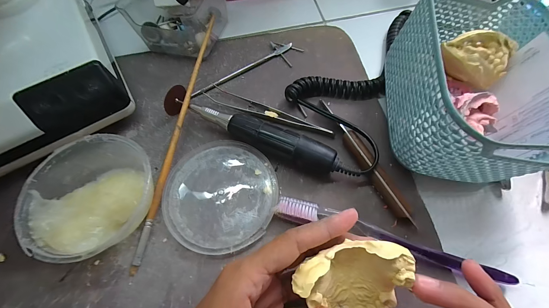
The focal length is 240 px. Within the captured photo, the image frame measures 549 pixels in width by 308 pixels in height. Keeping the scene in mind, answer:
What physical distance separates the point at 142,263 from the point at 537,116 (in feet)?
1.140

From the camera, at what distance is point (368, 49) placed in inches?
11.59

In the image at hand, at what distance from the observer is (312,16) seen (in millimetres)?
335

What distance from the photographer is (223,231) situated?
212 millimetres

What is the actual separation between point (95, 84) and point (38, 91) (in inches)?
1.65

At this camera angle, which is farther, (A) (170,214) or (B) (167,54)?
(B) (167,54)

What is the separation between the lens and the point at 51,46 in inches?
8.87

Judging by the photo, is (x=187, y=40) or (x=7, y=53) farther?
(x=187, y=40)

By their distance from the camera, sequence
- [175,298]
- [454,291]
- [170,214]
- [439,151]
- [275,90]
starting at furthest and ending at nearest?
[275,90] > [170,214] > [175,298] > [439,151] > [454,291]

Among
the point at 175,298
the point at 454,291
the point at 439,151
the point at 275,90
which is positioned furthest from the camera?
the point at 275,90

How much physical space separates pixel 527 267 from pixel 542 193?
7.0 centimetres

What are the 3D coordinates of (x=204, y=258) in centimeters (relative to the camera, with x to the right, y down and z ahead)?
(-6.0, 8.9, 20.8)

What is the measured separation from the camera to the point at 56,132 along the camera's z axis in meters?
0.223

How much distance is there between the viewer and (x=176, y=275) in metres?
0.202

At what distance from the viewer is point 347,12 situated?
0.330 metres

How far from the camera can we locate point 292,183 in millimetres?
233

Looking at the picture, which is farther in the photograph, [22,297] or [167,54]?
[167,54]

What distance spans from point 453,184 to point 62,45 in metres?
0.389

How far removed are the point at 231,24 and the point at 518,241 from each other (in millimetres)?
385

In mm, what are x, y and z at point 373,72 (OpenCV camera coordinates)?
(114, -95, 279)

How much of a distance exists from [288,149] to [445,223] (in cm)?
15.2

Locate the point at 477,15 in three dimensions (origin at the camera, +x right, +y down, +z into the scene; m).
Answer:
(0.196, -0.135, 0.234)

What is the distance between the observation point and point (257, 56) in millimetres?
302
